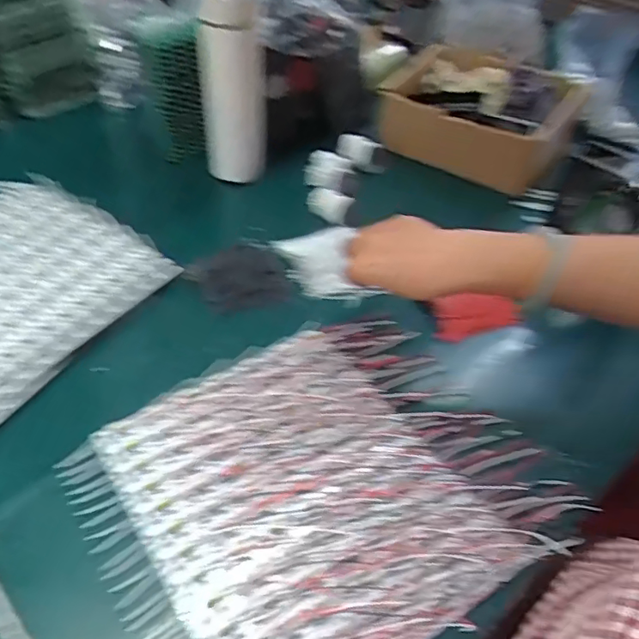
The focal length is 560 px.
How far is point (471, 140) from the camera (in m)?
0.708
